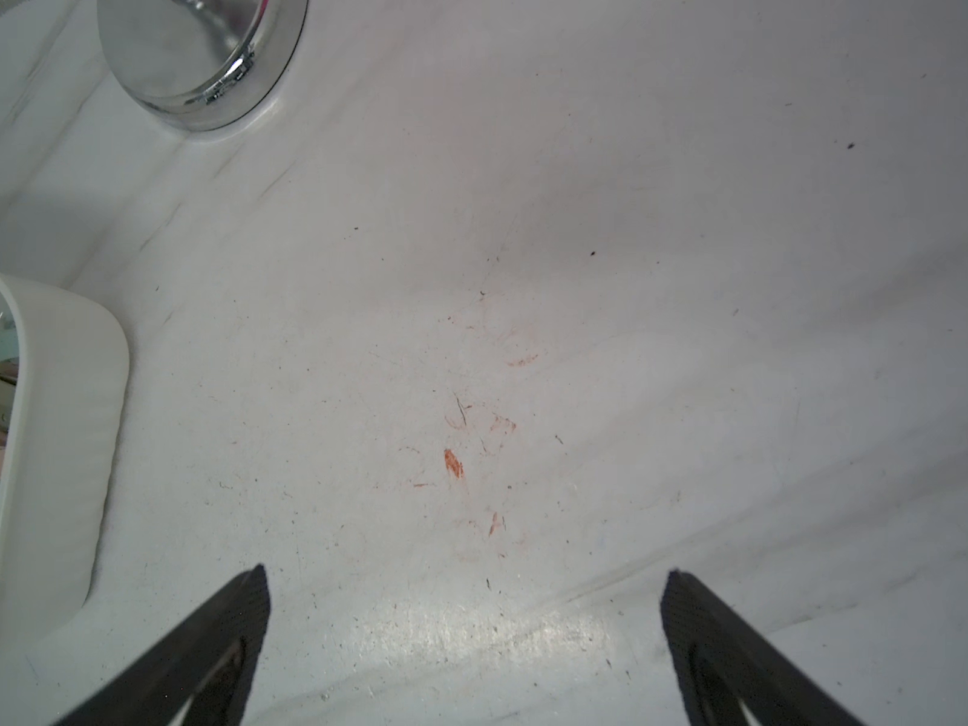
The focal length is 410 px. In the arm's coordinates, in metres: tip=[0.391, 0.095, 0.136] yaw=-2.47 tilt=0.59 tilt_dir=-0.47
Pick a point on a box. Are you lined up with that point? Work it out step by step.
Box: at (58, 409)
Going straight down, the gripper lands at: (528, 485)
Error right in the image ≈ -0.267 m
Error up in the image ≈ 0.032 m
Image right, in the arm's axes = (cos(yaw), sin(yaw)) = (cos(-2.47), sin(-2.47)) = (-0.783, -0.622)
Image up, in the arm's axes = (-sin(yaw), cos(yaw)) = (0.622, -0.783)
Move = error right · image right + error up · image up = -0.267 · (-0.783, -0.622) + 0.032 · (0.622, -0.783) = (0.229, 0.141) m
New position = tip + move = (0.391, 0.095) + (0.229, 0.141) = (0.620, 0.236) m
Length of the move = √(0.229² + 0.141²) = 0.269 m
Lined up (within 0.02 m)? 0.269 ≥ 0.02, so no
